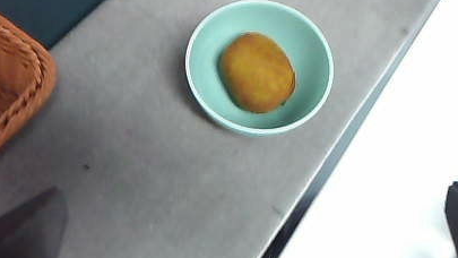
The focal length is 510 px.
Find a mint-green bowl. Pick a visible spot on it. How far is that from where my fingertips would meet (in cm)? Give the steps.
Where the fingertips would meet: at (262, 198), depth: about 12.3 cm
Mint-green bowl: at (270, 18), depth: about 44.6 cm
Ahead = object depth - fingertip depth = 44.6 - 12.3 = 32.3 cm
Right of the fingertips: about 1.0 cm
Down from the fingertips: about -7.9 cm
Total distance = sqrt(ahead^2 + right^2 + down^2) = sqrt(32.3^2 + 1.0^2 + (-7.9)^2) = 33.3 cm
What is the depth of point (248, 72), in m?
0.42
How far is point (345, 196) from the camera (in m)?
0.42
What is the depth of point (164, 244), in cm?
39.4
